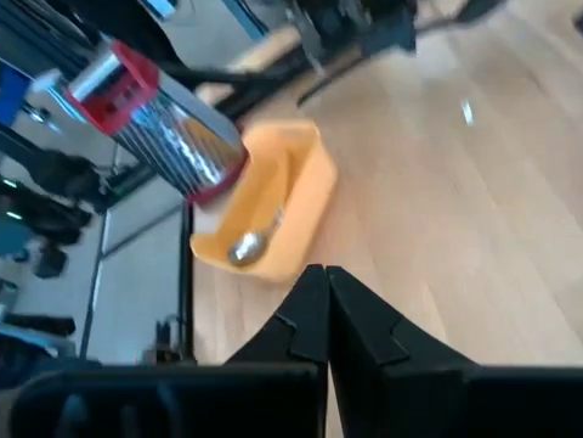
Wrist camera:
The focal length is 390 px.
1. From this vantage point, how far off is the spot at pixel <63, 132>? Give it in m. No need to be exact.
around 3.74 m
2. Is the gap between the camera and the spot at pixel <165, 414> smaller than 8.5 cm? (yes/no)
yes
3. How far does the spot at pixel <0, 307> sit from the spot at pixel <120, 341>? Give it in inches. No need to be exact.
around 36 in
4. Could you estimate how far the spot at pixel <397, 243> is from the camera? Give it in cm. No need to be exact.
around 44 cm
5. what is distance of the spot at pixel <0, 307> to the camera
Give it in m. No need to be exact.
around 1.17 m
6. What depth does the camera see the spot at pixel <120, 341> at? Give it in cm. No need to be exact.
around 202 cm
